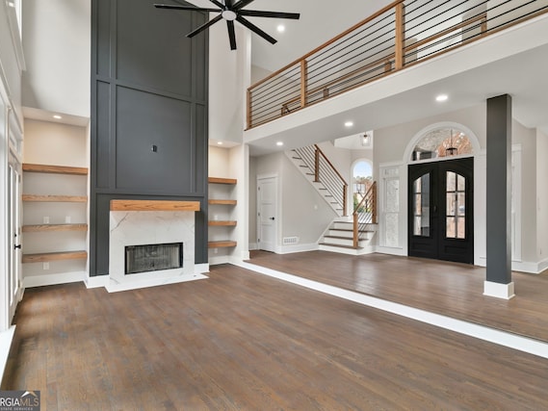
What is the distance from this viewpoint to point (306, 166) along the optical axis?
847 centimetres

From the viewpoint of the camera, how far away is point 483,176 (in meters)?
5.83

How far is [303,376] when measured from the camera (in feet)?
7.71

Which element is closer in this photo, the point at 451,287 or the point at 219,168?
the point at 451,287

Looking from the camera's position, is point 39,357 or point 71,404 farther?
point 39,357

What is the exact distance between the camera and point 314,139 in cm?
640

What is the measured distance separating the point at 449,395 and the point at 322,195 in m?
6.80

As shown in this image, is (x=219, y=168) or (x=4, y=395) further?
(x=219, y=168)

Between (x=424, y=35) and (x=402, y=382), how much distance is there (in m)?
8.63

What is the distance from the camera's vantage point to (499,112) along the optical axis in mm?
3732

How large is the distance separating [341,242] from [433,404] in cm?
620

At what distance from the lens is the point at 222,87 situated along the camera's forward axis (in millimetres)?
6553

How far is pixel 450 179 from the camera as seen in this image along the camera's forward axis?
641cm

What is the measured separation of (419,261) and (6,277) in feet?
22.4

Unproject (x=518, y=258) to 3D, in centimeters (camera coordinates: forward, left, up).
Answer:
(545, -470, -102)

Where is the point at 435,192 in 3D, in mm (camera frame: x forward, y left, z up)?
(6620, -3731, 288)

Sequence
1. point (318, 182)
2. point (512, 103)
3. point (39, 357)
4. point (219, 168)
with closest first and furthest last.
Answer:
point (39, 357) < point (512, 103) < point (219, 168) < point (318, 182)

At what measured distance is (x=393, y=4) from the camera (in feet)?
12.6

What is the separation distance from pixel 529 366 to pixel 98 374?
3618 mm

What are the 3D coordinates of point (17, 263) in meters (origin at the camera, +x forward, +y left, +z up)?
(4.24, 3.54, -0.80)

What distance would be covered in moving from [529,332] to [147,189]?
228 inches

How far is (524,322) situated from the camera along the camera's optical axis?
9.70 ft

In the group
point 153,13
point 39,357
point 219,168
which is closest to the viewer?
point 39,357
